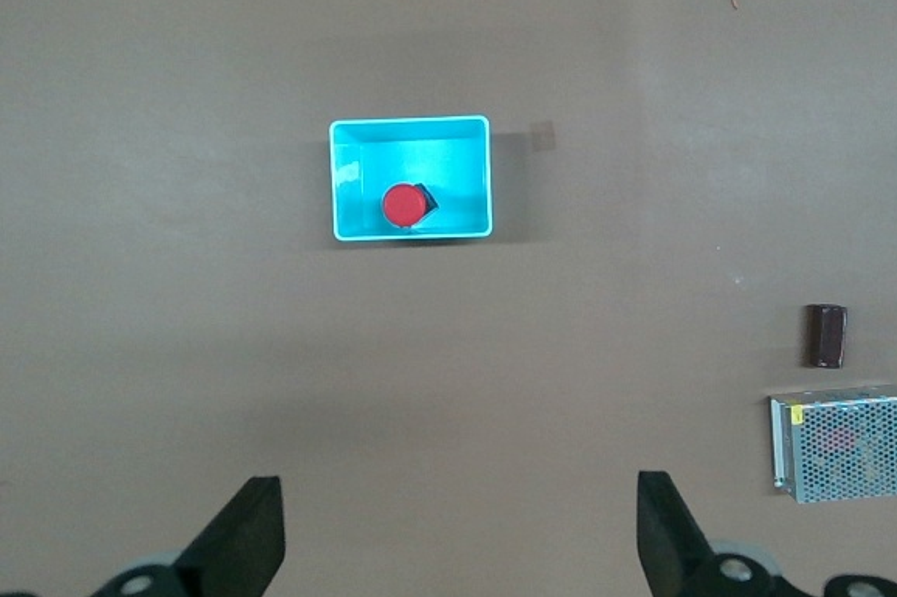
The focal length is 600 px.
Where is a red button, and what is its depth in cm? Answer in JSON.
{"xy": [405, 203], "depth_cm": 53.3}
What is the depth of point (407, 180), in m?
0.609
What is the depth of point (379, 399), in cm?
62.2
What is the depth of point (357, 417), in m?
0.624
